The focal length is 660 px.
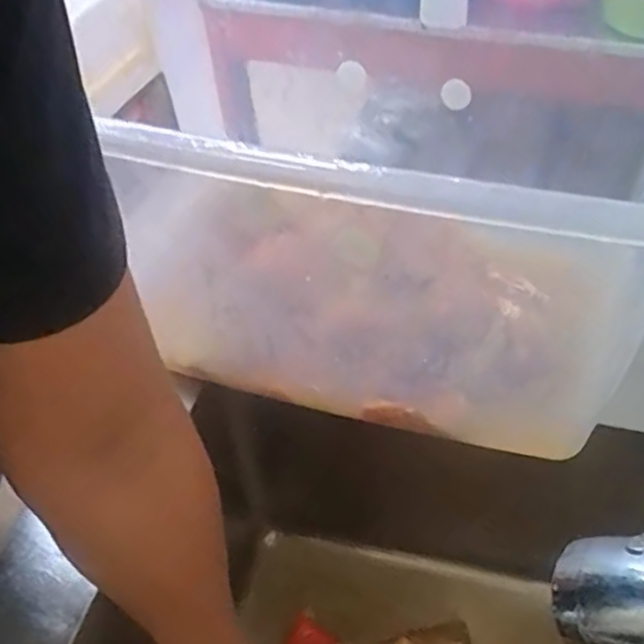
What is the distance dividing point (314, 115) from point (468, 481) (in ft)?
1.235

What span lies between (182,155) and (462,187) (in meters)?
0.138

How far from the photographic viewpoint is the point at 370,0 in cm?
53.2

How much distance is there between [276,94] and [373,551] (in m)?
0.480

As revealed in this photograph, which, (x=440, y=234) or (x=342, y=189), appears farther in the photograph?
(x=440, y=234)

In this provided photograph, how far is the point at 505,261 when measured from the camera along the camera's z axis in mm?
545

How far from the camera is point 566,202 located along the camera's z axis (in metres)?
0.294

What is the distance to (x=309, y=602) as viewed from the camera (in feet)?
2.293

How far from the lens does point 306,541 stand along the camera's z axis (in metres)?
0.742

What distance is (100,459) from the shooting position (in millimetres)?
310

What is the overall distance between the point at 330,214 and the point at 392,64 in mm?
132

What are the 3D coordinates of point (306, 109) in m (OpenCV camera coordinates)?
(-0.013, -0.187, 0.612)

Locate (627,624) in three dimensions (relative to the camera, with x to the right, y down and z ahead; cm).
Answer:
(11.8, 11.7, 23.7)

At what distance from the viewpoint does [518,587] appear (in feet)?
2.191

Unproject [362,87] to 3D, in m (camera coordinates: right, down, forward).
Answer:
(0.036, -0.198, 0.584)

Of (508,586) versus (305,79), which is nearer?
(305,79)

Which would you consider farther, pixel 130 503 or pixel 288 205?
pixel 288 205

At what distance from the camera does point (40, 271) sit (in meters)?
0.258

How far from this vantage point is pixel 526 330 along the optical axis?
49.9 cm

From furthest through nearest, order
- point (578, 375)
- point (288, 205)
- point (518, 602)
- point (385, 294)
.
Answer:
point (518, 602) > point (288, 205) > point (385, 294) > point (578, 375)

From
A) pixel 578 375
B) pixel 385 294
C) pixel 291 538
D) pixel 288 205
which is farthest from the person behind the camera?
pixel 291 538

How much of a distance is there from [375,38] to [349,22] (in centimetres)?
2.5

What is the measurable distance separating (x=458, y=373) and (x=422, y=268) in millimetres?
95
